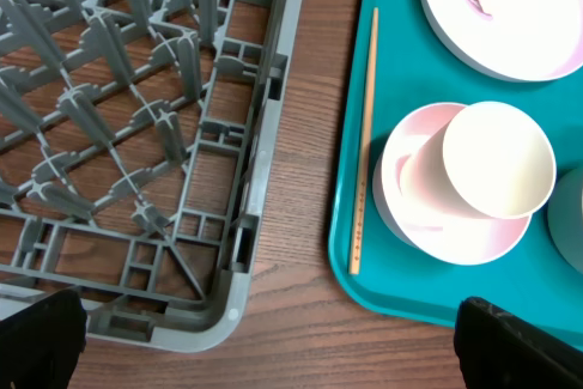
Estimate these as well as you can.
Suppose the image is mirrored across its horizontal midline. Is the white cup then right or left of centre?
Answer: right
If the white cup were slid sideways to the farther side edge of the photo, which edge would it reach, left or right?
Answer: left
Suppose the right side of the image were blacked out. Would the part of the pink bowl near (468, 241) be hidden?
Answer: yes
